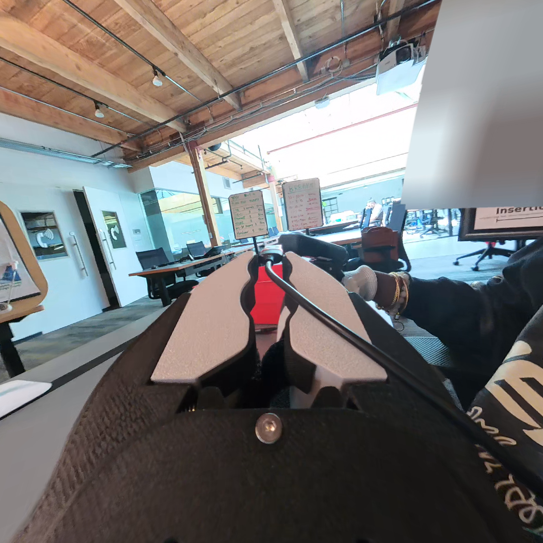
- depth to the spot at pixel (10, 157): 11.5 feet
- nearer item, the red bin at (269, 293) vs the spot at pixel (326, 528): the spot at pixel (326, 528)
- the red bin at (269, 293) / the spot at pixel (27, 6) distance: 12.8 feet
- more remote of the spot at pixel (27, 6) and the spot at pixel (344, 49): the spot at pixel (344, 49)
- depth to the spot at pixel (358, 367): 0.2 feet
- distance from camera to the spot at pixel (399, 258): 6.8 feet
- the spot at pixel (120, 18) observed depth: 8.1 feet
